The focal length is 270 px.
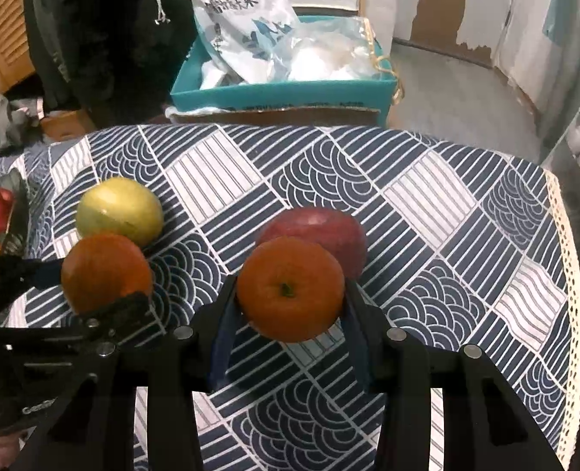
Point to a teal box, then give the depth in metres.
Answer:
(279, 99), 0.355 metres

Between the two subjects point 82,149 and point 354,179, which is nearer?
point 354,179

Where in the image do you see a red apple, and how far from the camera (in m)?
(322, 231), 0.153 m

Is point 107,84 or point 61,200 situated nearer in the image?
point 61,200

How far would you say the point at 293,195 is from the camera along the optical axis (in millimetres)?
233

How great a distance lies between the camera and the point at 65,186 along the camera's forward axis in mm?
235

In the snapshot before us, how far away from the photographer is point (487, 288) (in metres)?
0.185

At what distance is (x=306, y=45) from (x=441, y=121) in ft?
2.421

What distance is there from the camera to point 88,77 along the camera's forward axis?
359 mm

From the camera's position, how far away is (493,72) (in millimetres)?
1028

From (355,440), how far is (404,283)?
0.131 metres

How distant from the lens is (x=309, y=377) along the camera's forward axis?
0.572 feet

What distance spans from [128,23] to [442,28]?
1.493 m

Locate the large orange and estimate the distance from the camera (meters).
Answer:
(106, 272), 0.136 meters

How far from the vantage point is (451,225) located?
8.40 inches

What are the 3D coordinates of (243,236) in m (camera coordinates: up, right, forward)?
(-0.001, -0.039, 0.224)

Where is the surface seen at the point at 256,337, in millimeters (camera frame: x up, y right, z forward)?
(-78, -25, 191)

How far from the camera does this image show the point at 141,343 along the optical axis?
183 mm

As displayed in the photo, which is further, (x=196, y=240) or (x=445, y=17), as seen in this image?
(x=445, y=17)

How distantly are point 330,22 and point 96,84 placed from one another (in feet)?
1.584
